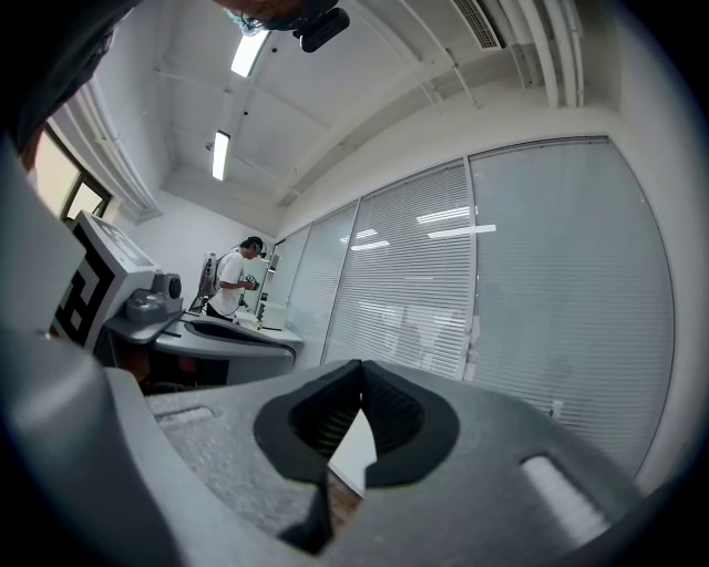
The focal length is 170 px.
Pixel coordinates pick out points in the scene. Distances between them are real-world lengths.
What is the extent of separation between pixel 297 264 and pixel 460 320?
2.313m

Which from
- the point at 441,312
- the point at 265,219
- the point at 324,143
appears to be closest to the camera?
the point at 441,312

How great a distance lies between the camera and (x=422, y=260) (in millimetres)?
1052

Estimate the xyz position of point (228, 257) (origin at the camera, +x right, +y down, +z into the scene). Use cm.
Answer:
(-126.3, -20.3, 143.7)

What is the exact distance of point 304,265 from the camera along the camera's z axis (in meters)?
2.334

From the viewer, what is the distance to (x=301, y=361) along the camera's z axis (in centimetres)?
163.6

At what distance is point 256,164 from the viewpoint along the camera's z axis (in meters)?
2.867

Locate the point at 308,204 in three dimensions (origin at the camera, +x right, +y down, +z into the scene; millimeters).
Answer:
(-929, -1462, 3111)

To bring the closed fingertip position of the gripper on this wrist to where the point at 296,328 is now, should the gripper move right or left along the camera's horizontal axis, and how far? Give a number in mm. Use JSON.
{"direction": "left", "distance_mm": 713}

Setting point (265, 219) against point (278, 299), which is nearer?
point (278, 299)

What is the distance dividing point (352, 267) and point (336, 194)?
140.5cm

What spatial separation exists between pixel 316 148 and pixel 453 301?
3.015m

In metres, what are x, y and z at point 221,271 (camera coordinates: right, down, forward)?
(-1.321, -0.058, 1.391)

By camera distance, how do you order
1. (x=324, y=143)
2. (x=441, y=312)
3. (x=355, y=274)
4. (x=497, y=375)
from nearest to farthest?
(x=497, y=375)
(x=441, y=312)
(x=355, y=274)
(x=324, y=143)

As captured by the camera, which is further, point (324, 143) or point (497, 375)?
point (324, 143)

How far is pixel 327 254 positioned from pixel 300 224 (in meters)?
1.471

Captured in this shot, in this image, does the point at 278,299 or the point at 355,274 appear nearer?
the point at 355,274

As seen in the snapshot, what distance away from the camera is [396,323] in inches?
41.03

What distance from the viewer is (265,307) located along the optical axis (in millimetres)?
1767

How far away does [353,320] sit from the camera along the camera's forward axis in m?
1.314

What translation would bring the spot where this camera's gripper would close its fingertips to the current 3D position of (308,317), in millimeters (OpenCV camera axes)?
(-514, 386, 1693)

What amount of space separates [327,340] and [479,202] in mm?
1592

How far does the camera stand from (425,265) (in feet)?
3.368

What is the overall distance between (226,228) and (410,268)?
14.938ft

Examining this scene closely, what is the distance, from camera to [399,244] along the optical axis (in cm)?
123.7

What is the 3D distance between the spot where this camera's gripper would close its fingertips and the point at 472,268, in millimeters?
947

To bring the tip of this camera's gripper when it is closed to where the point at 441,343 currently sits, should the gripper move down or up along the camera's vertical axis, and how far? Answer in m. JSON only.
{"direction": "down", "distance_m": 0.300}
